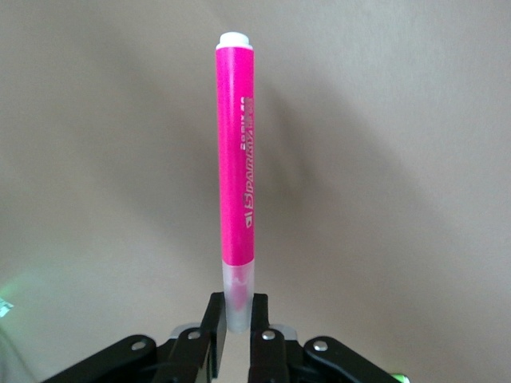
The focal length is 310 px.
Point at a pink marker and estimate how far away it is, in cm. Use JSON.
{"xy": [235, 52], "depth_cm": 11.6}
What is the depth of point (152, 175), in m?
0.335
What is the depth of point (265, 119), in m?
0.285
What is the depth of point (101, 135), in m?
0.331
